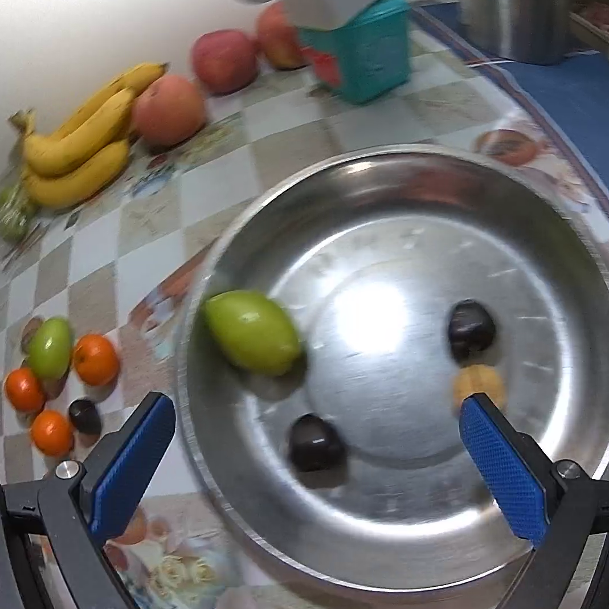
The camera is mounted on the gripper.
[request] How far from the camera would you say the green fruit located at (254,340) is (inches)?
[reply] ~6.5 inches
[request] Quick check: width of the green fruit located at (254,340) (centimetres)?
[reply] ~3.9 centimetres
